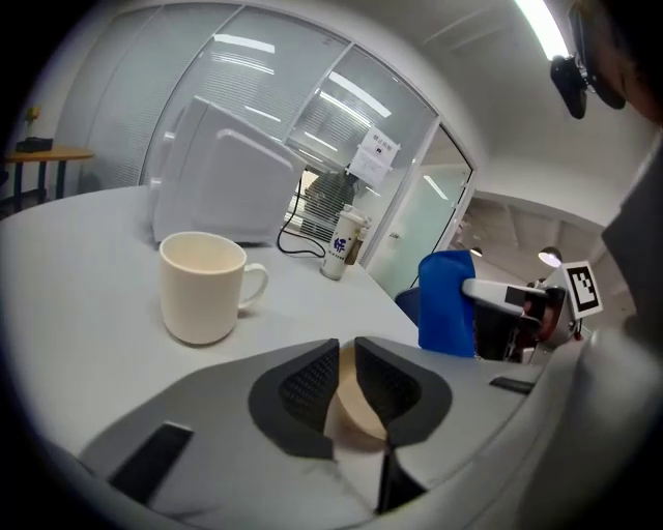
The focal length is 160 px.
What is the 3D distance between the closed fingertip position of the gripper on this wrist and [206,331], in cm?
13.7

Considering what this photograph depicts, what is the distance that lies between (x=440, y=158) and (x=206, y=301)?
217.8 centimetres

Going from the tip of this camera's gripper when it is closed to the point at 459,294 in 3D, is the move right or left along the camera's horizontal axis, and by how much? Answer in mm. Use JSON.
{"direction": "right", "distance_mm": 132}

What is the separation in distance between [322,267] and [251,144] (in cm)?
32.4

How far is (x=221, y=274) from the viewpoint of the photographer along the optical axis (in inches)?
4.14

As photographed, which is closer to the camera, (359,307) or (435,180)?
(359,307)

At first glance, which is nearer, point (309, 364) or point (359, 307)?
point (309, 364)

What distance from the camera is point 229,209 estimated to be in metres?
0.258

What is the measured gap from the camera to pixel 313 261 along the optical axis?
0.476 metres

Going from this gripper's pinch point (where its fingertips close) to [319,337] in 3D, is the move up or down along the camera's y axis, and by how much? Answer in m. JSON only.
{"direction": "down", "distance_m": 0.059}

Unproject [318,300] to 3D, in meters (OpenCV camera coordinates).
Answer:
(-0.044, 0.080, 0.296)

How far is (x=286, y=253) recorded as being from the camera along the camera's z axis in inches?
17.18

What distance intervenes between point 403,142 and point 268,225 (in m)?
1.425

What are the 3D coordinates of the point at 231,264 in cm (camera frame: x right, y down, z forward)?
(-12.3, 0.5, 15.4)

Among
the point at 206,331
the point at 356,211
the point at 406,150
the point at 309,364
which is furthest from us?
the point at 406,150

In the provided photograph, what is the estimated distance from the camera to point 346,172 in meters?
1.119

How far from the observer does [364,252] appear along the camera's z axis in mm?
1513

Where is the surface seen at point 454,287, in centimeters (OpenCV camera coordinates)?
(13.5, 3.3, 16.2)

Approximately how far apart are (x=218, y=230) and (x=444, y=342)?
0.408 m

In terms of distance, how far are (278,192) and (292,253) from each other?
171mm

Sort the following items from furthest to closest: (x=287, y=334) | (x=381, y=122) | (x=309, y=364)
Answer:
(x=381, y=122) → (x=287, y=334) → (x=309, y=364)

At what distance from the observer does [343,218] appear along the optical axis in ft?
1.231

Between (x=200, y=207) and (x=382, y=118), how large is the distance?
1447mm

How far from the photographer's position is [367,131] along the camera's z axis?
1012mm

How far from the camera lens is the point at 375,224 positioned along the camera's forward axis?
1422mm

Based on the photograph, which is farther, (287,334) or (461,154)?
(461,154)

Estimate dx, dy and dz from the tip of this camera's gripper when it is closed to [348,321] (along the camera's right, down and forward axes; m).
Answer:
(0.006, 0.061, 0.168)
